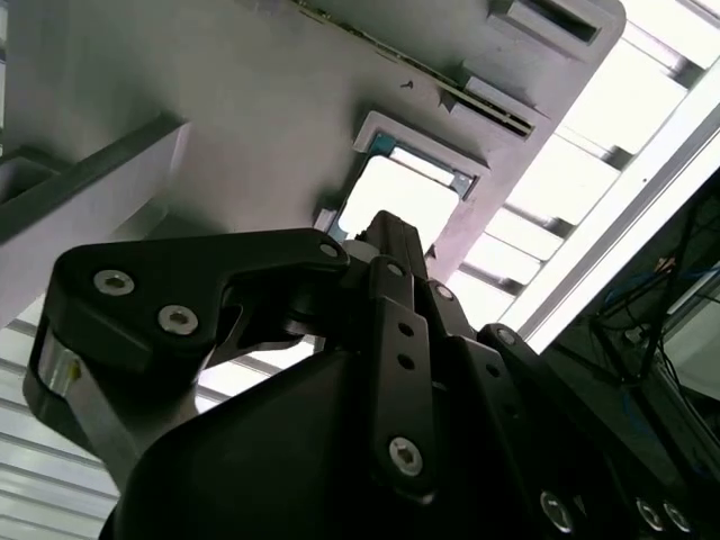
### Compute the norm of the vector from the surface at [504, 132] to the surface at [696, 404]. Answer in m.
1.553 m.

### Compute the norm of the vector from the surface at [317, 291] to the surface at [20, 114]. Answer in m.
0.178 m.

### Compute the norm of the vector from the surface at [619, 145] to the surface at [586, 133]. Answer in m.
0.017 m.

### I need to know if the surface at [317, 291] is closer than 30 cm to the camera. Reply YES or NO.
YES.

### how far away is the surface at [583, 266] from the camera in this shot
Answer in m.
0.229 m.

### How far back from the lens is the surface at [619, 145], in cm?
19.7 cm.

